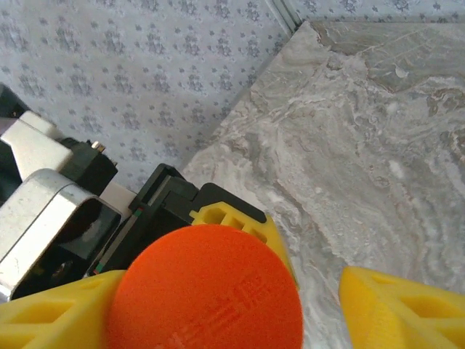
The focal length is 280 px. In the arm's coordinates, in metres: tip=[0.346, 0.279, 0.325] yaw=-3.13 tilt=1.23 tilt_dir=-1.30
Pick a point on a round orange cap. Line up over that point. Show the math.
Round orange cap: pixel (207, 291)
Where the gripper would land: (236, 282)
Error right in the picture ≈ 0.003 m
Error up in the picture ≈ -0.008 m
Picture right, in the arm's axes = (cos(yaw), sin(yaw)) = (cos(-3.13), sin(-3.13)) = (-1.000, -0.012)
Picture up, in the arm's axes = (-sin(yaw), cos(yaw)) = (0.012, -1.000)
Move = error right × picture right + error up × picture up = 0.003 × (-1.000, -0.012) + (-0.008) × (0.012, -1.000) = (-0.003, 0.008) m
Goal = tip + move = (0.346, 0.279) + (-0.003, 0.008) = (0.343, 0.287) m
Length of the move = √((-0.003)² + 0.008²) = 0.009 m
Lined up before the move (within 0.02 m)? 0.009 < 0.02, so yes
